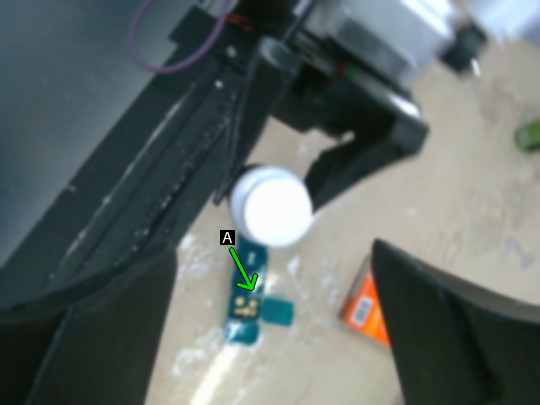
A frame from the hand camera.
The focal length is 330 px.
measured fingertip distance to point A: 10.5 inches
